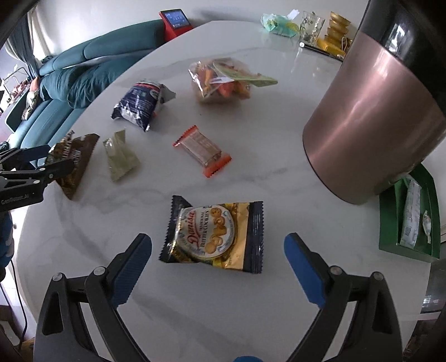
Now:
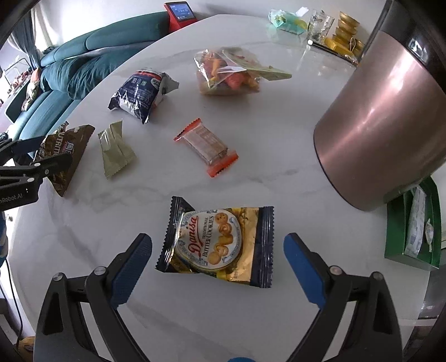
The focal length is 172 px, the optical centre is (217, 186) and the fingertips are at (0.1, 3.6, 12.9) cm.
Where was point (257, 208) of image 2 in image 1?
[248, 203]
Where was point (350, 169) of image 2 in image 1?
[337, 164]
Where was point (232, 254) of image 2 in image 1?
[226, 243]
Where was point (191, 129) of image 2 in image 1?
[188, 136]
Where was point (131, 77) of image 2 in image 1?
[132, 88]
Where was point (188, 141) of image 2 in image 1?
[186, 146]
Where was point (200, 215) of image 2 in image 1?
[197, 210]
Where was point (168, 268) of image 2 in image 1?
[170, 258]
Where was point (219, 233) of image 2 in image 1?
[214, 225]
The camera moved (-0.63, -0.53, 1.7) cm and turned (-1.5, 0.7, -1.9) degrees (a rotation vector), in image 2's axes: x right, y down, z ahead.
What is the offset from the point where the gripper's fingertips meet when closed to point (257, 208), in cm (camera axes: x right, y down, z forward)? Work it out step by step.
In image 1: (248, 203)
Lens distortion: small
Without the rotation = (248, 203) rotated by (1.5, -0.7, 1.9) degrees = (245, 199)
Shift in x = 245 - 257 = -12 px
Pixels from centre = 245 - 217 = 28 px
Depth = (focal length · move right - pixels from centre · move ahead) / shift = (172 · (-0.63) - 28 · 1.7) / (-12) = (-108.36 - 47.6) / (-12) = -155.96 / (-12) = 13.0 cm
Right of the camera = (x - centre x) · depth / focal length = (257 - 217) · 13.0 / 172 = 3.0 cm
Down from the camera = (y - centre y) · depth / focal length = (208 - 186) · 13.0 / 172 = 1.7 cm
Offset = (right, down, depth) - fingertips = (3.0, 1.7, 13.0) - (0.1, 3.6, 12.9) = (2.9, -1.9, 0.1) cm
Between the fingers? no
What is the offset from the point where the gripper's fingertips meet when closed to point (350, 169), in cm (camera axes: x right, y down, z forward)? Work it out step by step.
In image 1: (337, 164)
Lens distortion: too large to triangulate
Depth by eye ≈ 12.8 cm
Right of the camera ≈ 12.7 cm
Down from the camera ≈ -1.7 cm
Offset = (right, down, depth) - fingertips = (12.7, -1.7, 12.8) - (0.1, 3.6, 12.9) = (12.6, -5.3, -0.1) cm
Between the fingers? no
